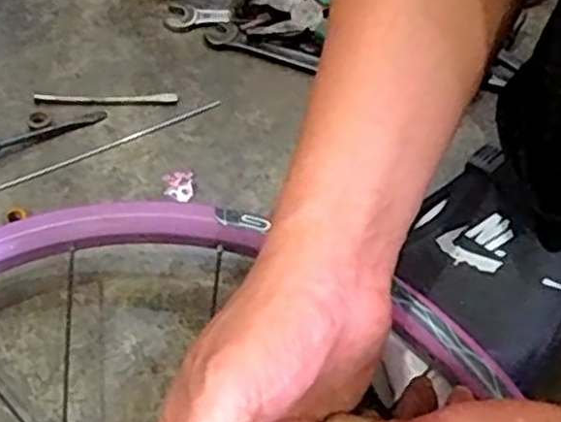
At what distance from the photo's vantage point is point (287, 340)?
0.267 metres

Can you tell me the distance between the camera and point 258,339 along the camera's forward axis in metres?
0.264

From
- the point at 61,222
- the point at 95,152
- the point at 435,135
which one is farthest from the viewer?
the point at 95,152

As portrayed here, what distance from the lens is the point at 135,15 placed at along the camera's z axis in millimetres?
584

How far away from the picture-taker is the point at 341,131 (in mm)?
294

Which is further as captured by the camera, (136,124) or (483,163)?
(136,124)

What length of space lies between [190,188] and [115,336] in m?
0.120

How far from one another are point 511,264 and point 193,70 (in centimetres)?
28.2

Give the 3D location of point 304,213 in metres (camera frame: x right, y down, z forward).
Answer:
(0.009, 0.001, 0.290)

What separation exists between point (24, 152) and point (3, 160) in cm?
1.6

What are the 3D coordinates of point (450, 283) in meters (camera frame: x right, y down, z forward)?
(0.091, 0.039, 0.398)

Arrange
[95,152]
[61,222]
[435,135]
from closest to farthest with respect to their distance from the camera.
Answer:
[435,135], [61,222], [95,152]

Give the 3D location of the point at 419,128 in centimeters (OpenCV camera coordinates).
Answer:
(5.7, -3.4, 30.1)

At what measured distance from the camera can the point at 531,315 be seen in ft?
1.259

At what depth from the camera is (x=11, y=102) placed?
0.508 m

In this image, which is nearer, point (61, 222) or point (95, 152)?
point (61, 222)

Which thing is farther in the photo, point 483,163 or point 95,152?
point 95,152

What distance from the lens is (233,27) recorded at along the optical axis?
577 mm

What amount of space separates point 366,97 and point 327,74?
2.2cm

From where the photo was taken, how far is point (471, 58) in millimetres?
306

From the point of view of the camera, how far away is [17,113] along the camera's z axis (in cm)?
50.7

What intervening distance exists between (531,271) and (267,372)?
18.7 cm

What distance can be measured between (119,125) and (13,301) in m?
0.154
